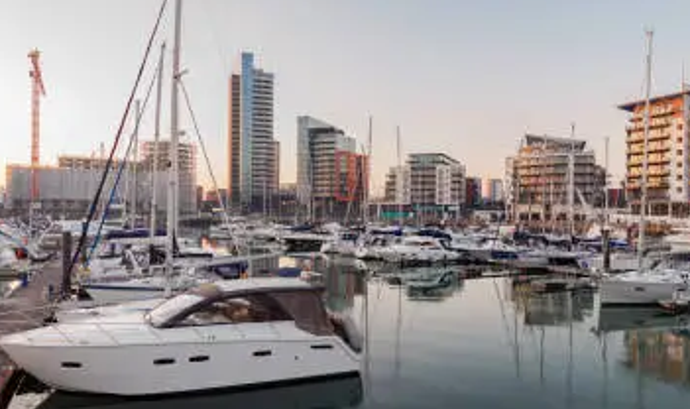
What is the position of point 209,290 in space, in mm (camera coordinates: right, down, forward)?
(-3714, 2345, 15924)

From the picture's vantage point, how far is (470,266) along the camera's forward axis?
50.2m

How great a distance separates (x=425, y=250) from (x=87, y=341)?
130 feet

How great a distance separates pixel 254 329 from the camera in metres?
15.9

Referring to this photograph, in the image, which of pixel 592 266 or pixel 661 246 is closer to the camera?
pixel 592 266

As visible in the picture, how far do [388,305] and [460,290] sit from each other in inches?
324

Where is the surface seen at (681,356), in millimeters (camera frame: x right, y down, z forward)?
(13121, 5925, 22079)

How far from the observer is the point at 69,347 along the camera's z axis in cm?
1446

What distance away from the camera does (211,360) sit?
50.3ft

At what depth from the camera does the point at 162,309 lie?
15975mm

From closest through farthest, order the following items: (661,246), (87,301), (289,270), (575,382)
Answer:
1. (575,382)
2. (87,301)
3. (289,270)
4. (661,246)

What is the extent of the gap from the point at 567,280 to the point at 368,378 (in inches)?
1128

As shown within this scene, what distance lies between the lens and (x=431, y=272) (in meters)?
46.8

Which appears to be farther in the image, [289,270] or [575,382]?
[289,270]

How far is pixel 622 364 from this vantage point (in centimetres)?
2066

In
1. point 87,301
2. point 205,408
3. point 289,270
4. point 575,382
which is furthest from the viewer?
point 289,270

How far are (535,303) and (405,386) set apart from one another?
1799 centimetres

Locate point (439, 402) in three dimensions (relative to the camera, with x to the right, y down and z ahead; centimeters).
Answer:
(267, 553, 1620)

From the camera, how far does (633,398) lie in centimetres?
1702

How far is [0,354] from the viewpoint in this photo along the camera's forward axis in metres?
16.8

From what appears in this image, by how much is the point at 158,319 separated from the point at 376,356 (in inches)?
341

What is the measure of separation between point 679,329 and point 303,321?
805 inches
